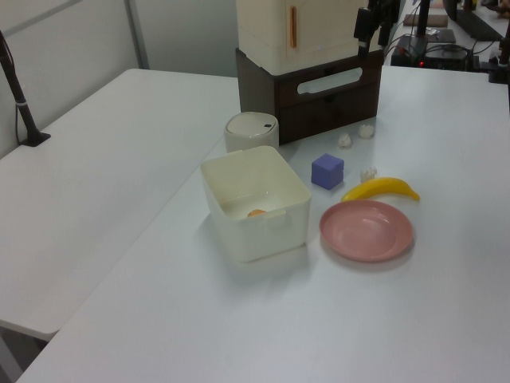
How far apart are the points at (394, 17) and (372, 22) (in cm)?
8.9
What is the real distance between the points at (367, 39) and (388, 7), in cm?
8.3
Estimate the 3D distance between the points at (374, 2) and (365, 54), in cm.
10.4
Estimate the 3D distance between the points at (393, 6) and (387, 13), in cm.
4.7
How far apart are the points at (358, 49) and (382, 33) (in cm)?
10.0
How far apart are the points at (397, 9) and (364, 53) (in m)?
0.13
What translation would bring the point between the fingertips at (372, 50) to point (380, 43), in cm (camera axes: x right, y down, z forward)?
2.5, -2.4, 2.8
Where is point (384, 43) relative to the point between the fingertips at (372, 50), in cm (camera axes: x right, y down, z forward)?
3.2, -2.2, 2.1
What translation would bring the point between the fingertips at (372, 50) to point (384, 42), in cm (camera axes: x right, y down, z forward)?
3.2, -2.4, 2.1
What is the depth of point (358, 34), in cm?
98.8
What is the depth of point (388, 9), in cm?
100.5
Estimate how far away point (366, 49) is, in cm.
101.7
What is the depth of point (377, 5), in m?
0.97
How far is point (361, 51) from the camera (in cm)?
102.1
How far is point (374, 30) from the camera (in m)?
1.00
